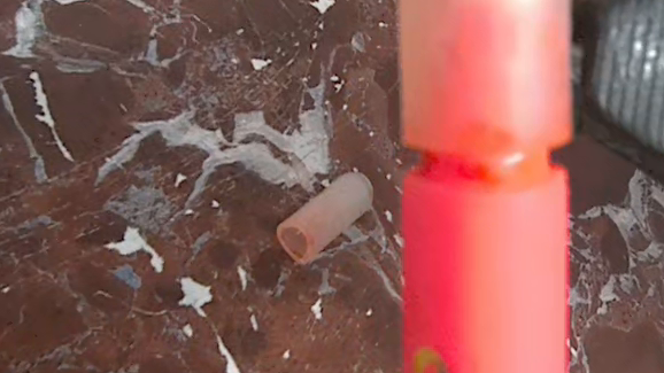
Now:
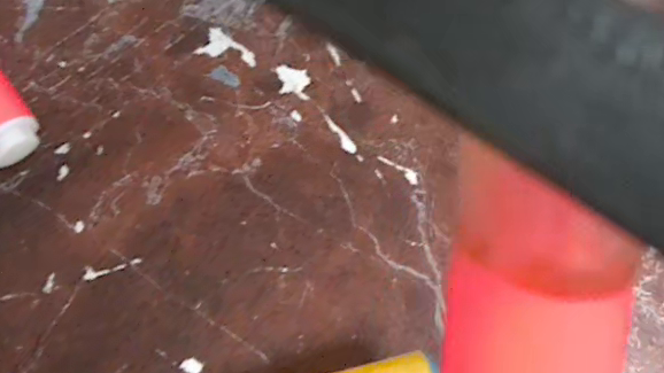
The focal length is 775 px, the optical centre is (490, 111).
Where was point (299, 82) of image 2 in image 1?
[200, 297]
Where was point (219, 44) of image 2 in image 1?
[132, 243]
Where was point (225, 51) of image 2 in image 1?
[136, 251]
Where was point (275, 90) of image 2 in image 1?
[174, 299]
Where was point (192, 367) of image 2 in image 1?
out of view
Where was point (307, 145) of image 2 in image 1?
[191, 362]
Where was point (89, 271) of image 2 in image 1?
out of view
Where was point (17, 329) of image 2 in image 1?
out of view
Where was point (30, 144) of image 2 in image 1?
out of view
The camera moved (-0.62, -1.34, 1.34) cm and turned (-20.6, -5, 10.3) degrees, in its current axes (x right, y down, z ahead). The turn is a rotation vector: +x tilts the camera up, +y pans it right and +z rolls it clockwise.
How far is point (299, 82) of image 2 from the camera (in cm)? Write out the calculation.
In image 1: (200, 297)
Lens distortion: small, but non-square pixels can throw off triangulation
Depth ≈ 24.3 cm
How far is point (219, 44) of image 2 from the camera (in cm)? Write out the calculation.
In image 1: (132, 243)
Lens distortion: small, but non-square pixels can throw off triangulation
Depth ≈ 23.6 cm
